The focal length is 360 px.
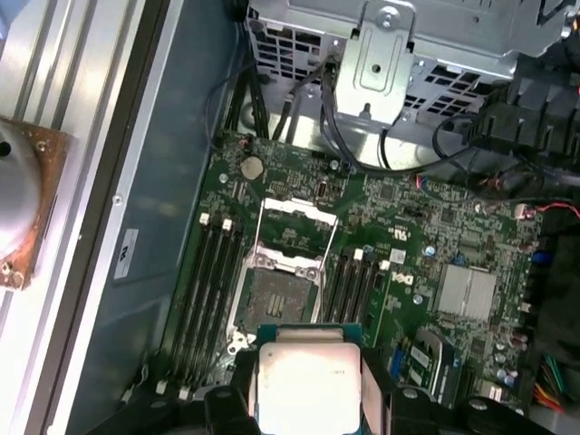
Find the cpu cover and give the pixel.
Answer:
(294, 206)

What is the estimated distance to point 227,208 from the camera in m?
0.325

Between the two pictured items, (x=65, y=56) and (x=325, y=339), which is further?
(x=65, y=56)

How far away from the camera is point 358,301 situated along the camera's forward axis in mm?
311

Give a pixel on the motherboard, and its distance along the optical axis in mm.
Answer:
[425,227], 322 mm

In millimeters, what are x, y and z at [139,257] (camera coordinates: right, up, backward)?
(-97, -24, -233)

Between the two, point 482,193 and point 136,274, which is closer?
point 136,274

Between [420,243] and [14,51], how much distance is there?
1.438ft

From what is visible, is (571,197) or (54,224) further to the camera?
(54,224)

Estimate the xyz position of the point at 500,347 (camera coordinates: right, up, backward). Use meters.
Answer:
(0.188, -0.112, -0.314)

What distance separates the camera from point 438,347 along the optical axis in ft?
0.829

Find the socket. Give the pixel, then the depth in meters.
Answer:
(272, 304), 0.317 meters

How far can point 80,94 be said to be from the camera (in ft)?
1.162

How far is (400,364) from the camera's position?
30.3 cm

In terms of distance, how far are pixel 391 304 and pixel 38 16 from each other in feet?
1.462

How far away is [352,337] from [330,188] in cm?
18.4

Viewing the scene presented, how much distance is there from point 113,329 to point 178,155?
0.406 feet

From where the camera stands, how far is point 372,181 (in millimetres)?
325

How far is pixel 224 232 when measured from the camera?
0.317 meters

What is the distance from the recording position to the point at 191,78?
0.246 meters
